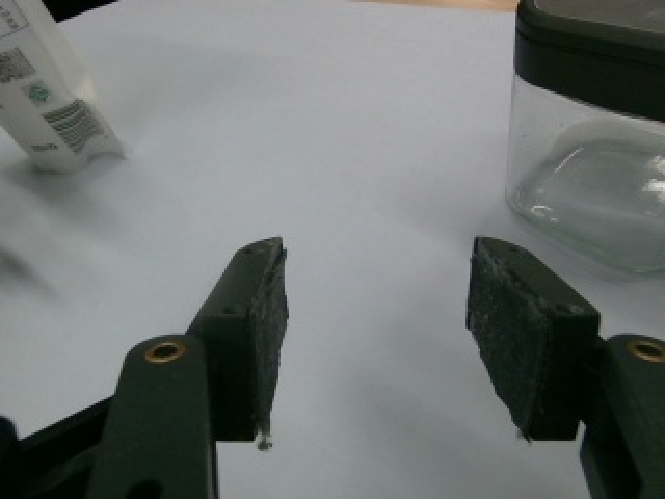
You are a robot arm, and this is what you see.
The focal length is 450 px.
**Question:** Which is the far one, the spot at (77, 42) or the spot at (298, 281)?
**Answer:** the spot at (77, 42)

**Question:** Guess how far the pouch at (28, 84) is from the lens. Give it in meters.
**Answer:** around 0.25 meters

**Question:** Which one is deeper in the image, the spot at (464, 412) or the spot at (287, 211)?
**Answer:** the spot at (287, 211)

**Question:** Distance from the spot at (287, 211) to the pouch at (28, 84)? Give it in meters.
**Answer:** around 0.16 meters

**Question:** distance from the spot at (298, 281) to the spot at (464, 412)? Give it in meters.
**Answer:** around 0.09 meters

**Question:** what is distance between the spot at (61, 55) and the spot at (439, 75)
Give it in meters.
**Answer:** around 0.22 meters

